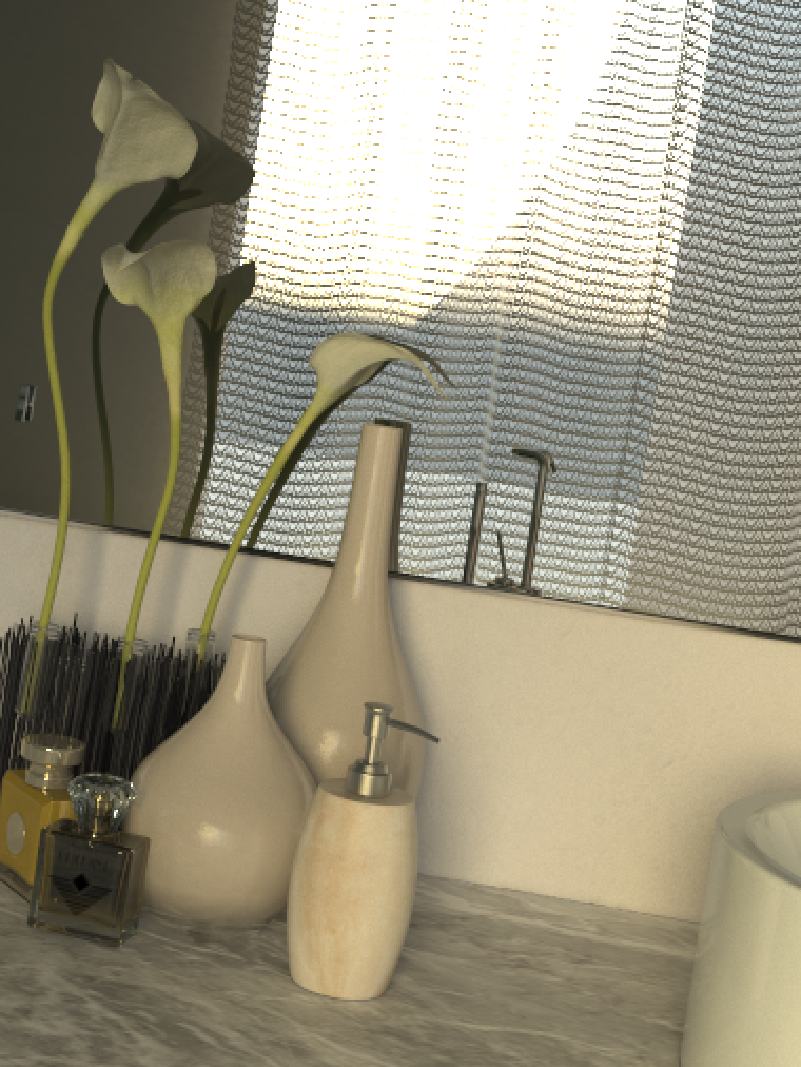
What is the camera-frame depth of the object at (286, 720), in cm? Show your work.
Edges: (397, 501), (145, 888)
True size across the line of sight ≈ 28.8 cm
Size in pixels = √((397 − 145)² + (888 − 501)²) = 462 px
Focal length ≈ 1870 px
Depth = focal length × true size / size in pixels = 1870 × 28.8 / 462 = 116.6 cm
